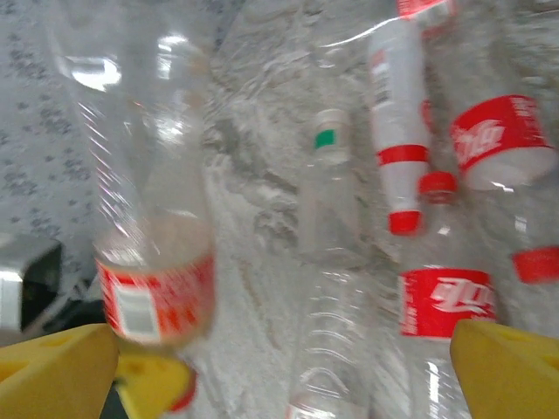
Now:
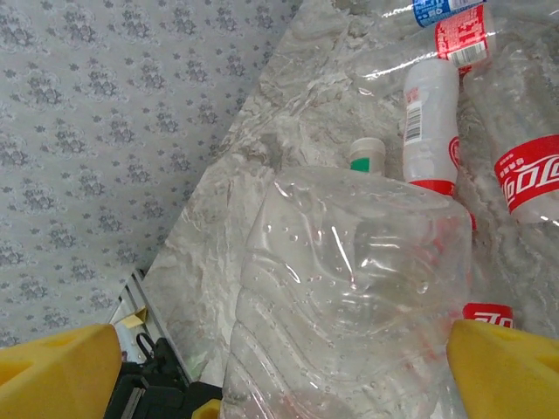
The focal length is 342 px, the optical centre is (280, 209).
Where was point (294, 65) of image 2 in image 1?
[248, 48]
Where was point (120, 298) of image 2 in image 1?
hidden
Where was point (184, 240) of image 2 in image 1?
hidden
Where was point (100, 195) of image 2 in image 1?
[30, 195]
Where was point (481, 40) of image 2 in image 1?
[443, 0]
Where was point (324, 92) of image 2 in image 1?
[282, 72]
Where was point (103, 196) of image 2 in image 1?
[34, 197]
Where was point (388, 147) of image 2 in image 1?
[353, 120]
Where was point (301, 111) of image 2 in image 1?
[258, 93]
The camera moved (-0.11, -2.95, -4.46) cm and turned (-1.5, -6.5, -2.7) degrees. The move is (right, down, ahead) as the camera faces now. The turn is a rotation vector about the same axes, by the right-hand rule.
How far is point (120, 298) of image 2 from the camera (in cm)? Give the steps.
Same point in image 1: hidden, so can't triangulate
Depth by eye ≈ 74.4 cm
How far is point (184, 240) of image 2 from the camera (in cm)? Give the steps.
Same point in image 1: hidden, so can't triangulate
Depth by eye ≈ 65.5 cm
